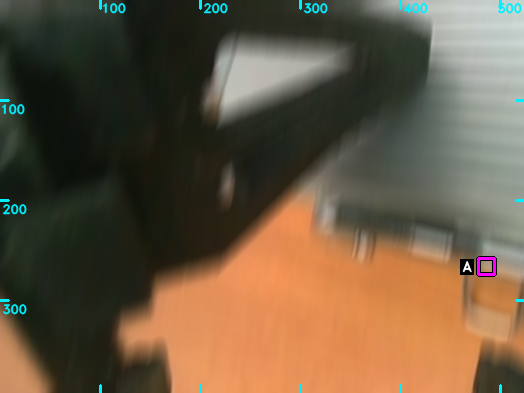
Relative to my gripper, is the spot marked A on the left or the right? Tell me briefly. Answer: right
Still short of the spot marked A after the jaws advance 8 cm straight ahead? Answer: no
